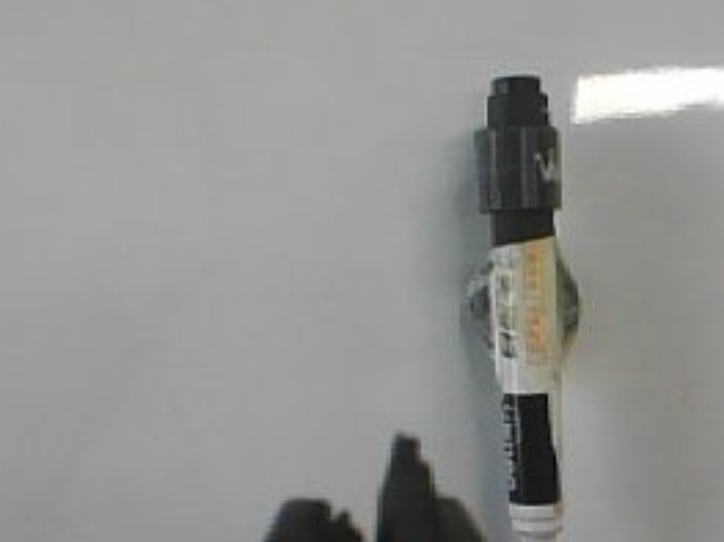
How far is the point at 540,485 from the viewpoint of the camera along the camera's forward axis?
0.34 meters

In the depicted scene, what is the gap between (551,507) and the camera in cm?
33.9

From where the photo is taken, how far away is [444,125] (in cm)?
36.3

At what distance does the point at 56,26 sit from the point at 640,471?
7.85 inches

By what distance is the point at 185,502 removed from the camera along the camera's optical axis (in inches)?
14.74

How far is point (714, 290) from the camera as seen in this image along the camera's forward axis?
1.171ft

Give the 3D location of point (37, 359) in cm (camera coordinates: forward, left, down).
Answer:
(37.6, 9.0, 2.5)

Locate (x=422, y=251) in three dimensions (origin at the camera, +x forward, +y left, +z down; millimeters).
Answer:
(365, -16, -5)

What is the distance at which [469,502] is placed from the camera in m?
0.37

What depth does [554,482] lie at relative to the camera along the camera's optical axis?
340 mm

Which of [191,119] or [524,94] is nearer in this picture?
[524,94]

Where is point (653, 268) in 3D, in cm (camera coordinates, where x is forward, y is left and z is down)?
(35.9, -7.8, -0.1)

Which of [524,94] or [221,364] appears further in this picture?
[221,364]

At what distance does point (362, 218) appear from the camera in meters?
0.37

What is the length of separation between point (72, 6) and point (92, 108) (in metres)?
0.03

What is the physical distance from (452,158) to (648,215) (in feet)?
0.18

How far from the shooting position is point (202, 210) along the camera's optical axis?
1.214 feet

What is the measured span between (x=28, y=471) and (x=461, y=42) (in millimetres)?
168

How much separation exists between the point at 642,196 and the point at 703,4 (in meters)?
0.05

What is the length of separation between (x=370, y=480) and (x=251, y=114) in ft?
0.34
